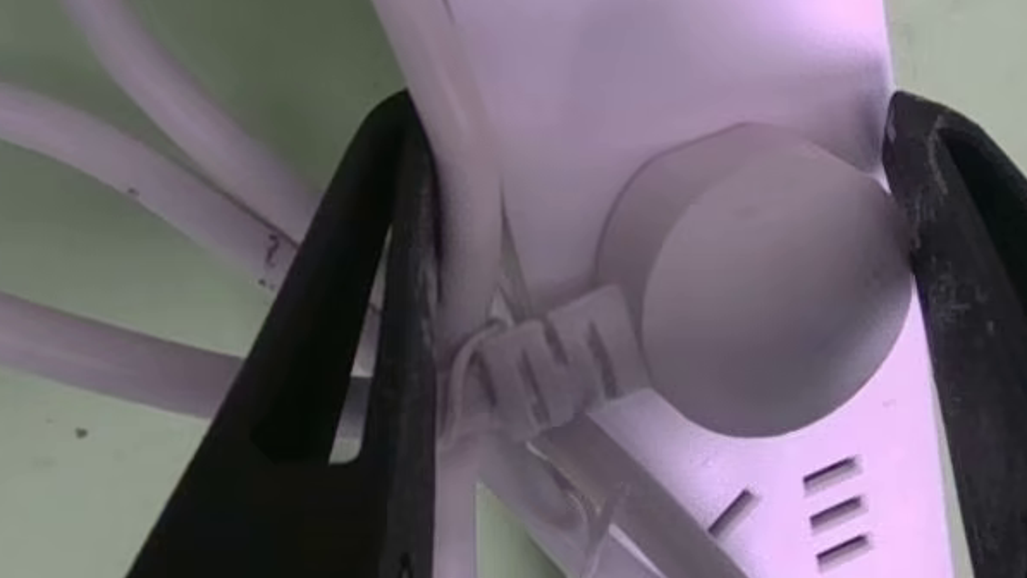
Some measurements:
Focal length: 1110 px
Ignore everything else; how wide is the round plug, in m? roughly 0.034 m
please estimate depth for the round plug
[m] roughly 0.128 m
